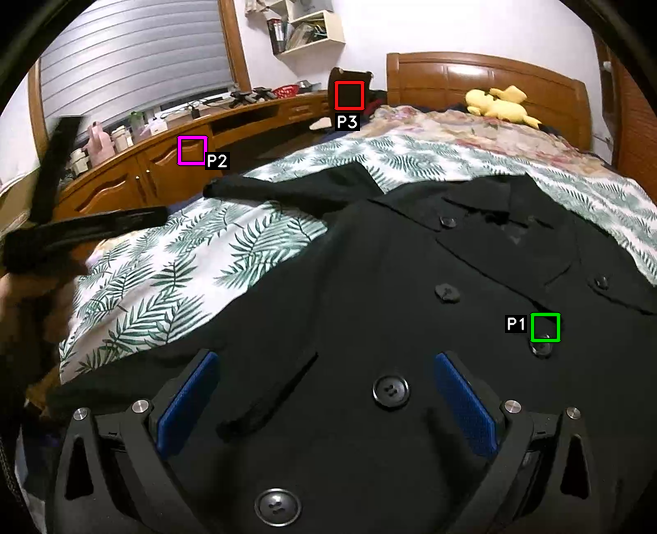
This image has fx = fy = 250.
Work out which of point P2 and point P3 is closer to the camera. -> point P2
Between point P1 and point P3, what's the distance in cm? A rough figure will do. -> 147
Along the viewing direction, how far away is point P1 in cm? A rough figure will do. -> 21
